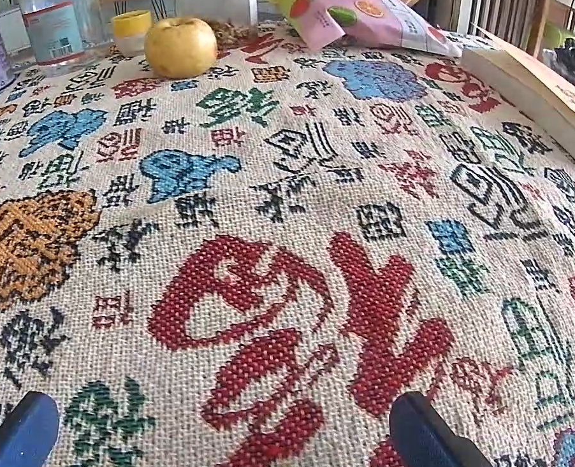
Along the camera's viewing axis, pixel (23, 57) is 18 inches out.
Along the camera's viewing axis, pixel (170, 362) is 5 inches out.
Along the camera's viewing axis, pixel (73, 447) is 4 inches out.
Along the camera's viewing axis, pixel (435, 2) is 77 inches out.
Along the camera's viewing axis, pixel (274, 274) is 7 inches out.
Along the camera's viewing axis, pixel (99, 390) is 5 inches out.
